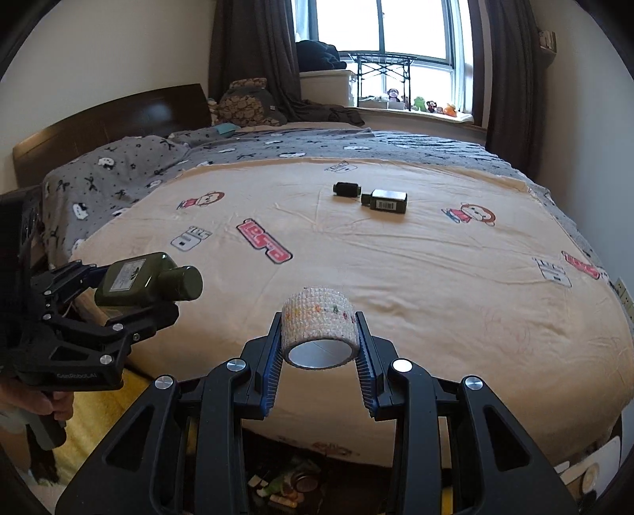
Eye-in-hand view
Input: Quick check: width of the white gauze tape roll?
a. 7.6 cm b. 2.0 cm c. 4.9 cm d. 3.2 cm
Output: d
